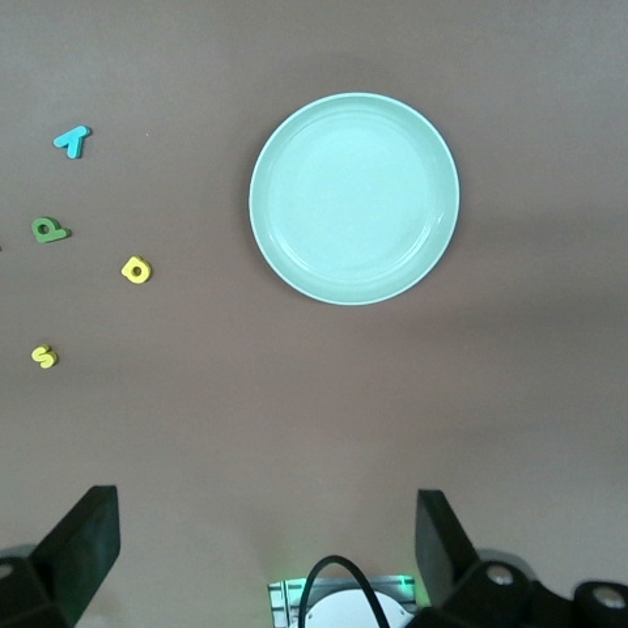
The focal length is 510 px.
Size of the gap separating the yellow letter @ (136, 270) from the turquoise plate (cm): 11.6
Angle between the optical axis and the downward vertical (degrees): 20
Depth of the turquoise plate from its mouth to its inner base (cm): 2.0
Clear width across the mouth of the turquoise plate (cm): 18.8
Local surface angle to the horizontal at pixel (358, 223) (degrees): 1
